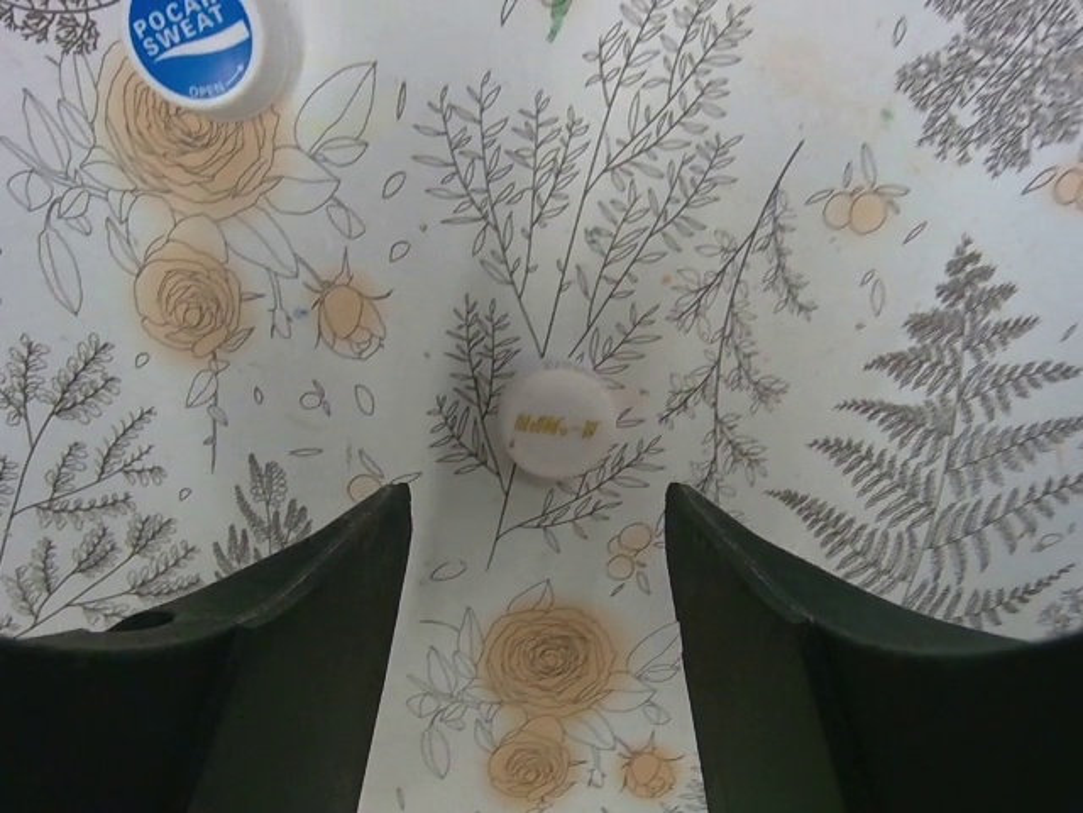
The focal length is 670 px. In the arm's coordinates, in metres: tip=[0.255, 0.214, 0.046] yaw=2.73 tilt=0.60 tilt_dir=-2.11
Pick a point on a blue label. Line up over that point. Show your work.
Blue label: pixel (193, 43)
Going straight down, the gripper lands at: (530, 468)
Offset right in the picture: about -0.068 m
Offset up in the picture: about 0.096 m
Picture right, in the arm's axes = (cos(yaw), sin(yaw)) = (cos(2.73), sin(2.73)) = (-0.916, 0.400)
Picture up, in the arm's axes = (-sin(yaw), cos(yaw)) = (-0.400, -0.916)
Move = offset right * picture right + offset up * picture up = -0.068 * (-0.916, 0.400) + 0.096 * (-0.400, -0.916) = (0.024, -0.115) m
Target = tip + move = (0.255, 0.214) + (0.024, -0.115) = (0.279, 0.099) m
Length of the move = sqrt(0.024^2 + (-0.115)^2) = 0.117 m
Lined up already (within 0.02 m)? 0.117 >= 0.02, so no
